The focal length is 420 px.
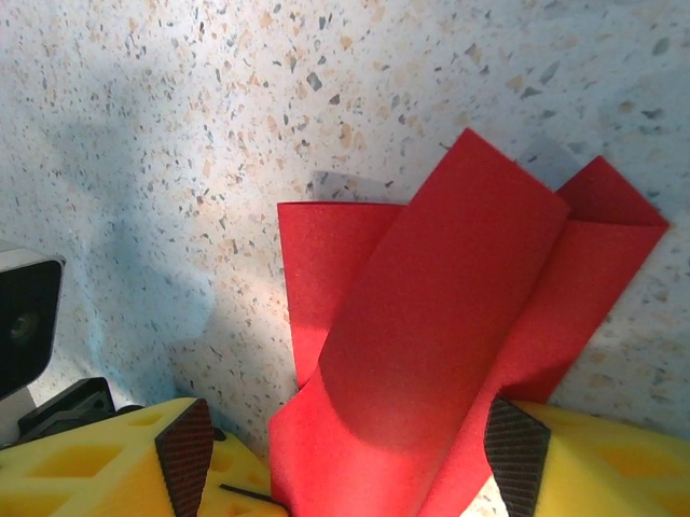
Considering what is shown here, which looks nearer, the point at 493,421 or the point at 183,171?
the point at 493,421

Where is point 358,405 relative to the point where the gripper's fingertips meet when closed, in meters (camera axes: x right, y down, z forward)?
(0.001, -0.003, 0.001)

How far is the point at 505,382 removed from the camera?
0.292 feet

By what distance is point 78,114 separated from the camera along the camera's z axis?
0.173 meters

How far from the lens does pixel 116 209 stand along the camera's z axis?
170 mm

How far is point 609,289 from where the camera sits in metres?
0.074

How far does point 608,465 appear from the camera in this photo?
0.202ft

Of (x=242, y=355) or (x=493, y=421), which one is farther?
(x=242, y=355)

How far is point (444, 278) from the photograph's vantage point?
0.081 meters

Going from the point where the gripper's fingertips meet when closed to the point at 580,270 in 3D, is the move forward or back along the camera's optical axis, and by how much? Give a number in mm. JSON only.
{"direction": "back", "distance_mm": 17}

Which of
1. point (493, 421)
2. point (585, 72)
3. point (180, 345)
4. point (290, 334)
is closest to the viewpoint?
point (585, 72)

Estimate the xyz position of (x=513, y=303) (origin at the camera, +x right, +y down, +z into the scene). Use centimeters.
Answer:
(3.2, 0.8, 8.0)

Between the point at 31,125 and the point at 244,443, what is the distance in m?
0.181

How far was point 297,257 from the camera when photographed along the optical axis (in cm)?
10.6

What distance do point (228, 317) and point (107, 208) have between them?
0.263 ft

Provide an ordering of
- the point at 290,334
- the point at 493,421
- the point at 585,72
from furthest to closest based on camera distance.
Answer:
the point at 290,334
the point at 493,421
the point at 585,72

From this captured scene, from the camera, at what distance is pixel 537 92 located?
0.243 ft

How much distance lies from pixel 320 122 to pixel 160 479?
0.082 meters

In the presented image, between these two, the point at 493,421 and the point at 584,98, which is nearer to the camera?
the point at 584,98

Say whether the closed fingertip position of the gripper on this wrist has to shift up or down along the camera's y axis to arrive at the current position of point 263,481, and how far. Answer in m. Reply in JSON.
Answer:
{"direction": "down", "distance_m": 0.033}

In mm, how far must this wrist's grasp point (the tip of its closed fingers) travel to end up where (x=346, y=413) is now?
4

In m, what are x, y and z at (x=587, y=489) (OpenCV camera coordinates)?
(0.034, 0.032, 0.059)

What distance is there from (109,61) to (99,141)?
0.032 metres

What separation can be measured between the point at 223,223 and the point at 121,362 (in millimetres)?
115

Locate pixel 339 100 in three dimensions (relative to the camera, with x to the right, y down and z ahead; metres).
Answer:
(-0.002, -0.038, 0.098)

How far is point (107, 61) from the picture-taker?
151 millimetres

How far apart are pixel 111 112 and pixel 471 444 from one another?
164mm
